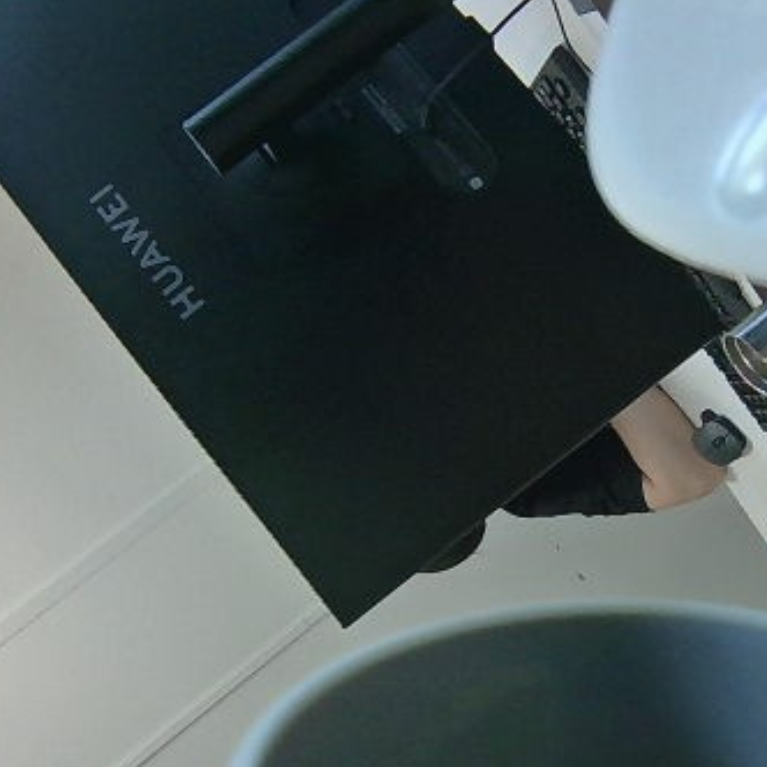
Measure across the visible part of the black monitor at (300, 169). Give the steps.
Real size: about 31.9 cm
Edge pixels: (106, 322), (480, 28)
Size in pixels = sqrt((480 - 106)^2 + (322 - 28)^2) = 476 px
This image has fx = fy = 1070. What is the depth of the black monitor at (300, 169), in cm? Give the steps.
Depth = focal length * real size / size in pixels = 1070 * 31.9 / 476 = 71.7 cm
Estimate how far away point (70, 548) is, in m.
2.397
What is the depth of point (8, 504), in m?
2.348
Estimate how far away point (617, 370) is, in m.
0.697
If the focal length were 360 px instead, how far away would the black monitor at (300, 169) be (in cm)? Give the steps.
Depth = focal length * real size / size in pixels = 360 * 31.9 / 476 = 24.1 cm
